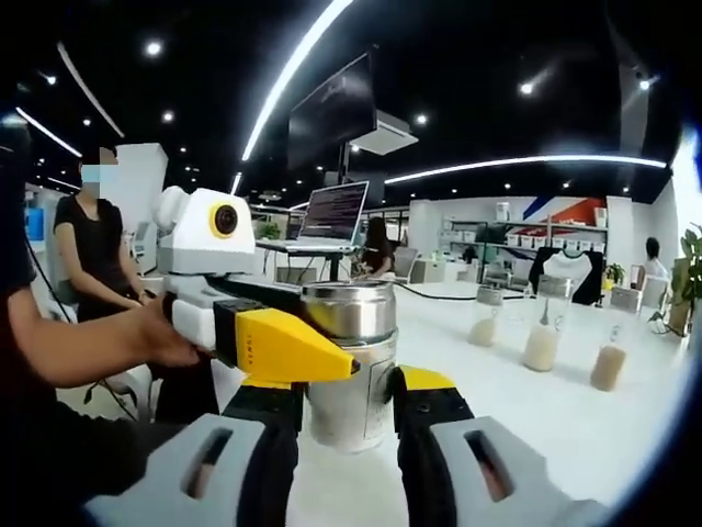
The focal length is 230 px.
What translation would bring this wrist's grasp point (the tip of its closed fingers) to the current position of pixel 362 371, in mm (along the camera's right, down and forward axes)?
(-5, -10, -37)

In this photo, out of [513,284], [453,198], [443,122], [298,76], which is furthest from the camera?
[453,198]

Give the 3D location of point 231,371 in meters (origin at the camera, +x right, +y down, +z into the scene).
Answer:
(-0.114, 0.106, 0.188)

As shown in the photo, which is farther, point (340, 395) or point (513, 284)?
point (513, 284)

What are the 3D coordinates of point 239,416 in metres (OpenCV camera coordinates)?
(-0.039, 0.054, 0.062)

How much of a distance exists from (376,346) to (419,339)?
10.38 inches

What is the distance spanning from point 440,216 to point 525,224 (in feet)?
7.415

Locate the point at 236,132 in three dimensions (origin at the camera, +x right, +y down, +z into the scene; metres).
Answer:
(-2.138, -2.492, 3.527)

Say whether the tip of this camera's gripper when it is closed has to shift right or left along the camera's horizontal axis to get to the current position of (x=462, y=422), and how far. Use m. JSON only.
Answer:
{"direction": "right", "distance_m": 0.027}

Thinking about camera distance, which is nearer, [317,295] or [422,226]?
[317,295]

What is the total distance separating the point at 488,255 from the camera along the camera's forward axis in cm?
330.9

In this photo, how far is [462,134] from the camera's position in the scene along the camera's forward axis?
10.187 feet

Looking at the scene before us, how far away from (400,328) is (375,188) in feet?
5.871

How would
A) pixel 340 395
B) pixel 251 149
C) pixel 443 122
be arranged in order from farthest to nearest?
pixel 251 149, pixel 443 122, pixel 340 395

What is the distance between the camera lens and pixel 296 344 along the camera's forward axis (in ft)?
0.260

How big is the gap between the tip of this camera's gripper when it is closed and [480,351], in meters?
0.245

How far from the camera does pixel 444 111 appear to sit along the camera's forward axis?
2615 mm

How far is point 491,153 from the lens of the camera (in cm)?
334.9

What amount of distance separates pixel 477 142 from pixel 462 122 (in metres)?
0.648

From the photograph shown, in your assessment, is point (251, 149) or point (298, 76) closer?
point (298, 76)

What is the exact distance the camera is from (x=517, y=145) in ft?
9.195

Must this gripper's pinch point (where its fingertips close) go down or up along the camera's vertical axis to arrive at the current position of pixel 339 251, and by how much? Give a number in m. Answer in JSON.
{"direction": "up", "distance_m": 0.091}

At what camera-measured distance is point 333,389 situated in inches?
3.51

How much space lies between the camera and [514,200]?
421.2 centimetres

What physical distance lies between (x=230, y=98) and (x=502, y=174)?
544.4 cm

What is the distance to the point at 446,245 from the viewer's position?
5418mm

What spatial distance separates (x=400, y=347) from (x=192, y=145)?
5563 millimetres
